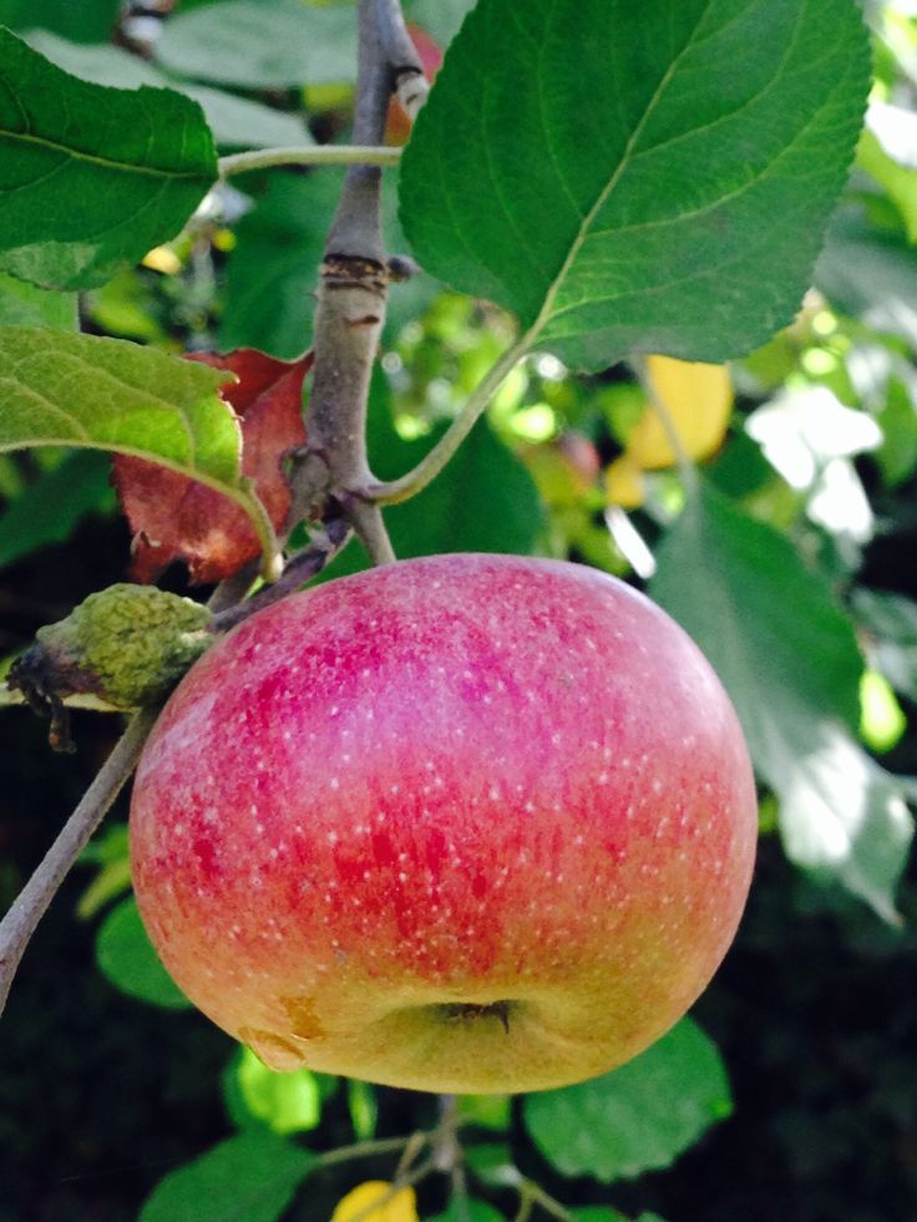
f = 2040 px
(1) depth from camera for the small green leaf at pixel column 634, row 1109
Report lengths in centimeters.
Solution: 38.0 centimeters
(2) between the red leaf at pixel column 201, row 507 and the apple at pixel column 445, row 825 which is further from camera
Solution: The red leaf
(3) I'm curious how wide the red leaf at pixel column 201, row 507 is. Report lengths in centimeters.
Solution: 2.2 centimeters
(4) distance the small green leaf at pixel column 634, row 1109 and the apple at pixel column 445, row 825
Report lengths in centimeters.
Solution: 18.1 centimeters
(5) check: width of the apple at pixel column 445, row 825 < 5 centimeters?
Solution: No
